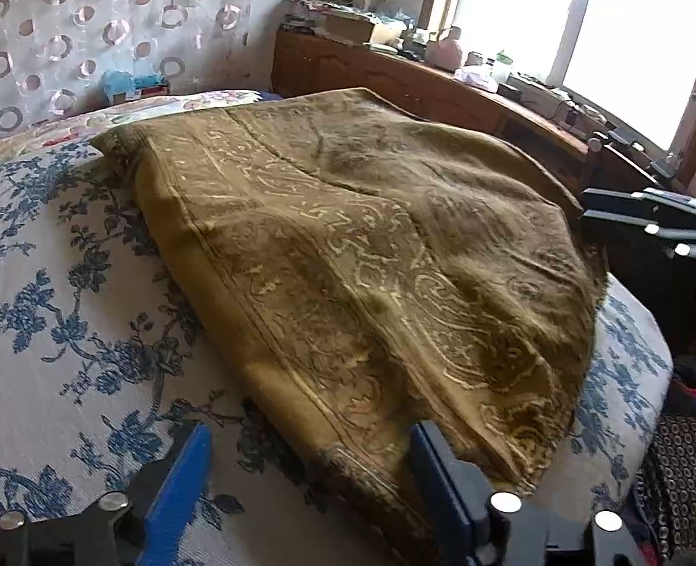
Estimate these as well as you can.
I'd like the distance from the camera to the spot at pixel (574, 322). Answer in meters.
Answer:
0.152
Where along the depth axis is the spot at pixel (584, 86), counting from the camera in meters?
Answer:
1.260
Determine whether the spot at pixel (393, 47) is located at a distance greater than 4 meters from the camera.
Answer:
no
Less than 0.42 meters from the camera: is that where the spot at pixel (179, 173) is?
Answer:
yes
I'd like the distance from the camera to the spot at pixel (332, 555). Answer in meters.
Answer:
0.093
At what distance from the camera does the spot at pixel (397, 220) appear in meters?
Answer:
0.174
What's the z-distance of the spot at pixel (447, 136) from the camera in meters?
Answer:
0.271
